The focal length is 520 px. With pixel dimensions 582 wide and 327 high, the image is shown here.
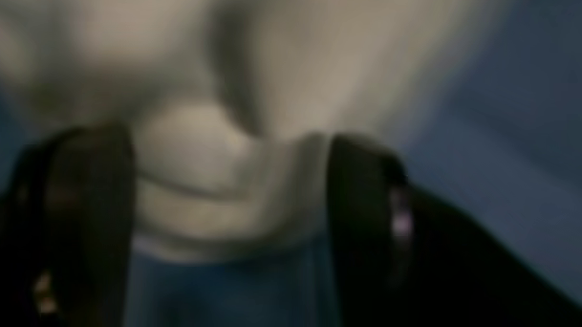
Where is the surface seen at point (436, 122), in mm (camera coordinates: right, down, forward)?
(34, -10, 132)

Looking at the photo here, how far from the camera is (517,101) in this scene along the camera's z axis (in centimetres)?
12.7

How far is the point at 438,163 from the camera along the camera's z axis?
13.2cm

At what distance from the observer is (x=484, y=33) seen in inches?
5.02

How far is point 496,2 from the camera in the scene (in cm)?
12.4

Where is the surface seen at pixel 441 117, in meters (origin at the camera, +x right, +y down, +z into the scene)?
(0.035, -0.011, 0.132)

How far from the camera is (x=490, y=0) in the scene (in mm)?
122

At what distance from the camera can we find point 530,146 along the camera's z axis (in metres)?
0.125

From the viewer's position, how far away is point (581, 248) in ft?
0.385

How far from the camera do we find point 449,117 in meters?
0.131

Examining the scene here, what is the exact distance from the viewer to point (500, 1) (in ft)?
0.407

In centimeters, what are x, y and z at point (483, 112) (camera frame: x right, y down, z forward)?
(4.4, -1.2, 13.0)
